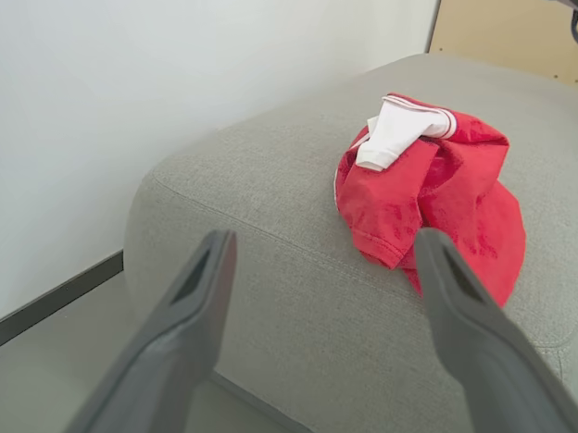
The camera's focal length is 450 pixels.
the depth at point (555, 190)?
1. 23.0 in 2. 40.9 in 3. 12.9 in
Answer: 1
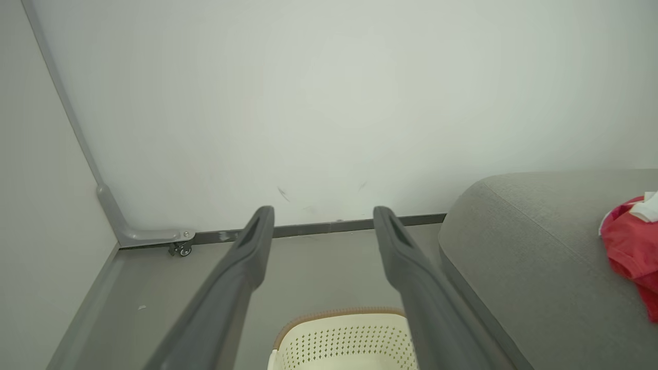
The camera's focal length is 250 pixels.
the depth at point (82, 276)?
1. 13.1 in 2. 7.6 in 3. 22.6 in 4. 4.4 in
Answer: 3
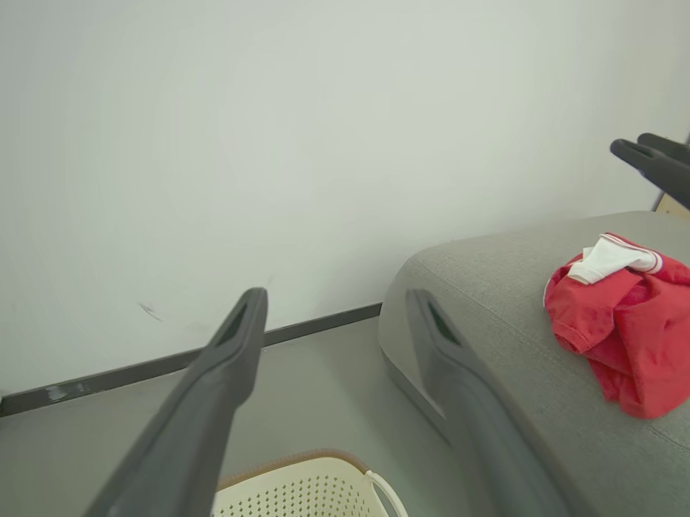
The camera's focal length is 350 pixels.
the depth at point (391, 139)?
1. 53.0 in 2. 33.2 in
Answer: 2
